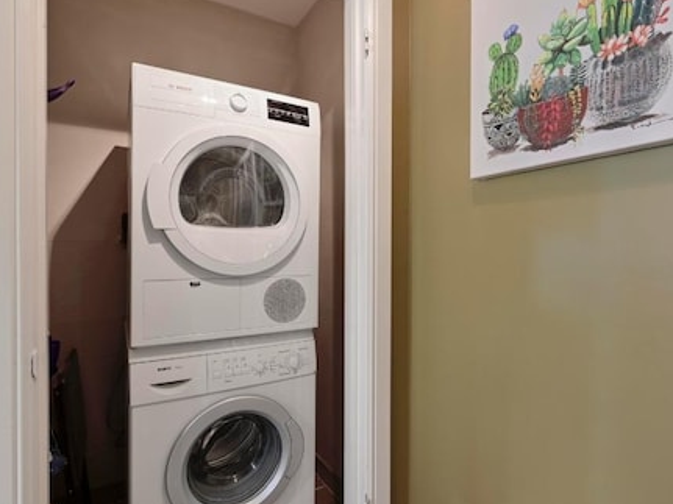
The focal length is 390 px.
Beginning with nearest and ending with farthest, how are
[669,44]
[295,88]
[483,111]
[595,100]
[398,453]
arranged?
[669,44] < [595,100] < [483,111] < [398,453] < [295,88]

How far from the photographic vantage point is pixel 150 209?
1225 millimetres

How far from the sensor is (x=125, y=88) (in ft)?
6.14

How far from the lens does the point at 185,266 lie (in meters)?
1.29

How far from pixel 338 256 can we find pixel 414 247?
0.69 metres

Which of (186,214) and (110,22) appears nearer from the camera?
(186,214)

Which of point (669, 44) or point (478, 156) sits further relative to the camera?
point (478, 156)

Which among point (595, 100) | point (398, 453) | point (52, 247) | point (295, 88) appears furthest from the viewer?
point (295, 88)

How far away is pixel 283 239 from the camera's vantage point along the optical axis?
141 cm

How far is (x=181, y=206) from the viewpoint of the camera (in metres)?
1.37

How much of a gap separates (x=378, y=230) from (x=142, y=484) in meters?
1.06

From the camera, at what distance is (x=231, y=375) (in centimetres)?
134

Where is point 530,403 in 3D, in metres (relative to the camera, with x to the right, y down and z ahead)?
(0.47, 0.37, 0.90)

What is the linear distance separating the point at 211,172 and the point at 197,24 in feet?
3.49

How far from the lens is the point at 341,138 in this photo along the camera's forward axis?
6.25ft

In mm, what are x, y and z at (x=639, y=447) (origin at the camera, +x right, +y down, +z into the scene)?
(579, 371, 695)

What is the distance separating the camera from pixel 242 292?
54.3 inches

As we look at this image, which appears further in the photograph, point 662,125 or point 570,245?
point 570,245

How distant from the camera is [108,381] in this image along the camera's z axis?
1881 millimetres

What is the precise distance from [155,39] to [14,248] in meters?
1.52

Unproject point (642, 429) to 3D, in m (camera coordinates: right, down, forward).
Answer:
(0.58, 0.34, 0.69)

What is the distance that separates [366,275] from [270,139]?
60cm

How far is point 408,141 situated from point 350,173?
0.23 meters
